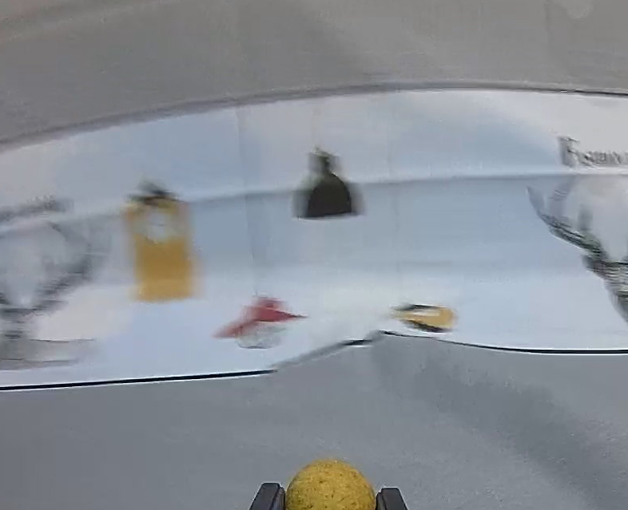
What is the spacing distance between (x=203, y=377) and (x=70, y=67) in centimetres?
34.1

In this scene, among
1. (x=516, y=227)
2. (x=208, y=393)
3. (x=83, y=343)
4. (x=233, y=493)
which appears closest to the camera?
(x=233, y=493)

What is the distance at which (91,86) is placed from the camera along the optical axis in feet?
1.799

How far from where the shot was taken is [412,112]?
550 mm

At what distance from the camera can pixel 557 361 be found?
435mm

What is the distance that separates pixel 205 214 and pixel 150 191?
0.193 ft

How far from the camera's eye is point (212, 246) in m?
0.570

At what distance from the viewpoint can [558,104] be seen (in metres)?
0.551

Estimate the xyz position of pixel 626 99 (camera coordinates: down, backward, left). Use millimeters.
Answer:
(-176, -554, -322)

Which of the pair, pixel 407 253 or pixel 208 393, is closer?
pixel 208 393

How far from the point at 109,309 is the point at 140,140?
6.51 inches

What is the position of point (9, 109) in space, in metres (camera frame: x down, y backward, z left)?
(-0.160, -0.547, 0.309)

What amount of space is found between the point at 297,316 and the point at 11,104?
14.43 inches

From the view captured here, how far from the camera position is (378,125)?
0.553 meters

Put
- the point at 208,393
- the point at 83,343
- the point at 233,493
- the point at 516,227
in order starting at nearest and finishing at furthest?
the point at 233,493 → the point at 208,393 → the point at 83,343 → the point at 516,227

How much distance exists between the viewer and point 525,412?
1.215 feet

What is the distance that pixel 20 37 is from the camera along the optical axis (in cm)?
54.0

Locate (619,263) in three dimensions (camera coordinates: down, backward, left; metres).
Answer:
(-0.001, -0.557, -0.311)

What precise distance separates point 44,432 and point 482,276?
0.411 m

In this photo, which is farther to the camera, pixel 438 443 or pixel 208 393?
pixel 208 393

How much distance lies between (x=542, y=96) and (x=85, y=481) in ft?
1.711

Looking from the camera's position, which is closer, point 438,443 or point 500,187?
point 438,443

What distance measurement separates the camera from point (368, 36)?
0.545 m
